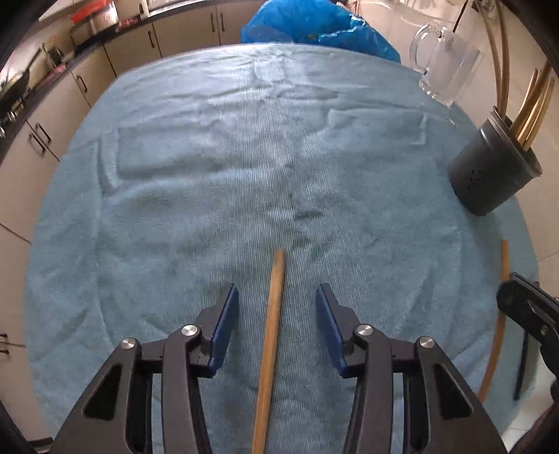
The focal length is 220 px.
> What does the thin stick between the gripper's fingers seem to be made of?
It seems to be made of wood or bamboo.
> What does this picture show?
A black gripper is over a table with a blue cloth, with a thin stick between its fingers and a dark cup of sticks, a clear mug and a blue bag near the far side.
> distance camera point (422, 283)
Looks like 13.1 centimetres.
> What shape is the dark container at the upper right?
Roughly cylindrical
